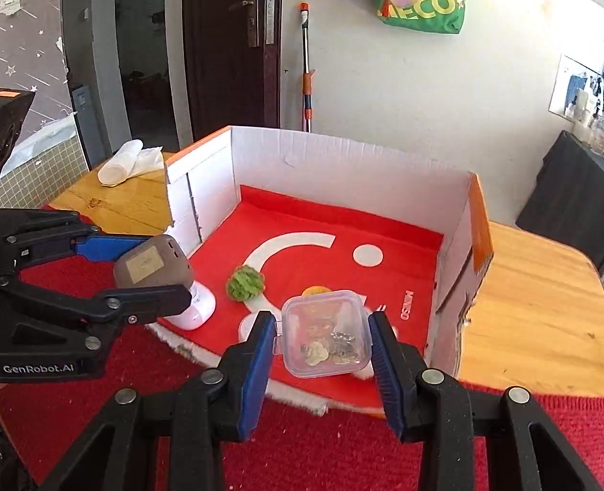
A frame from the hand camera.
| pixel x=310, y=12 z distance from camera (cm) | 99.5 |
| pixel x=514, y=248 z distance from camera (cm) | 33.2 |
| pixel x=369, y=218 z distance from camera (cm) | 32.5 |
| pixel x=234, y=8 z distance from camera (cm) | 75.8 |
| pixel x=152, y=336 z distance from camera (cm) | 23.8 |
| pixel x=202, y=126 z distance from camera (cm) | 146.1 |
